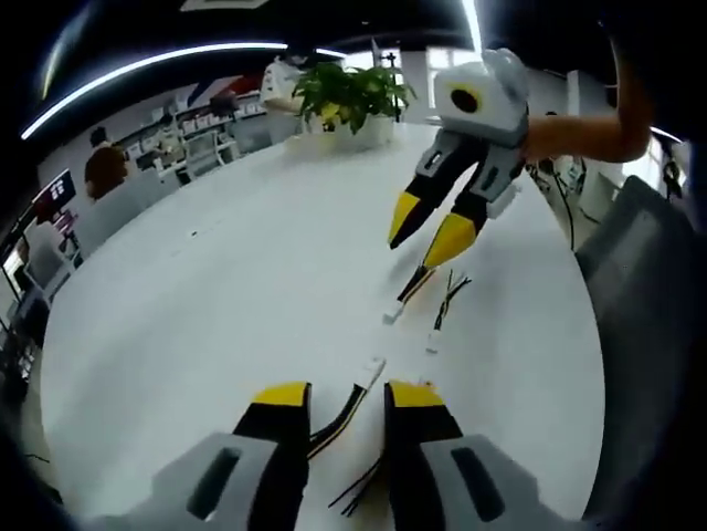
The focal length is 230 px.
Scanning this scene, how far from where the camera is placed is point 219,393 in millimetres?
136

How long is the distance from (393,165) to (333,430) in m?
0.55

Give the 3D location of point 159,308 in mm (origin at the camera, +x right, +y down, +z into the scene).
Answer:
(-234, 42, 207)

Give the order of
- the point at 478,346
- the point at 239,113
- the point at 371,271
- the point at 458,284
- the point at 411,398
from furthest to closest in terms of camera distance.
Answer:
the point at 239,113 > the point at 371,271 > the point at 458,284 > the point at 478,346 > the point at 411,398

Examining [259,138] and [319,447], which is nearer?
[319,447]

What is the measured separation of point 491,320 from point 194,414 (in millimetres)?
249

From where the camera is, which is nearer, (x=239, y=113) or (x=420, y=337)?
(x=420, y=337)

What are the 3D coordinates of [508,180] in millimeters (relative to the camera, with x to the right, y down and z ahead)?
(120, -71, 140)

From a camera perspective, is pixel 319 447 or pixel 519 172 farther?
pixel 519 172

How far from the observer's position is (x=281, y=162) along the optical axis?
68.4 centimetres

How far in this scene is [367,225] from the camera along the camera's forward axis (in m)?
0.30

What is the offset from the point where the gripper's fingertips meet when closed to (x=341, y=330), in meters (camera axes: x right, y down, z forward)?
(-0.006, -0.006, 0.054)

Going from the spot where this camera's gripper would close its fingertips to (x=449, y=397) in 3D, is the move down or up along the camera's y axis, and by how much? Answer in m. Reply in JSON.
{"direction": "down", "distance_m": 0.031}

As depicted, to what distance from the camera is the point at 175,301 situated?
0.21 metres

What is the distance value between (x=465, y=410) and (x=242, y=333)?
0.18 metres

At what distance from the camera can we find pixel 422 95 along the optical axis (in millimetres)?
3720

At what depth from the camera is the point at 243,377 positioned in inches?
5.80

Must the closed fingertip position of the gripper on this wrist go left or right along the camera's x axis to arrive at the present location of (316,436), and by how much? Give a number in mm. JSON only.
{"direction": "left", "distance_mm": 20}

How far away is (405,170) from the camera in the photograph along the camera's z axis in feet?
1.59

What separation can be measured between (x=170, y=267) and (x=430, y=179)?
35.7cm

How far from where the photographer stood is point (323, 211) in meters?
0.34

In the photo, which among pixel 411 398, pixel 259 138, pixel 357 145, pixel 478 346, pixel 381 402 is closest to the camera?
pixel 411 398

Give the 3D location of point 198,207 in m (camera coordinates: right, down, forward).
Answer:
(-0.374, -0.158, 0.456)

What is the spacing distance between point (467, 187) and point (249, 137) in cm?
342.3

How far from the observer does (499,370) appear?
13.5cm

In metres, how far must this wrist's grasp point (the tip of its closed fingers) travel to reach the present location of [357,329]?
0.05

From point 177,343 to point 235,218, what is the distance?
0.26 metres
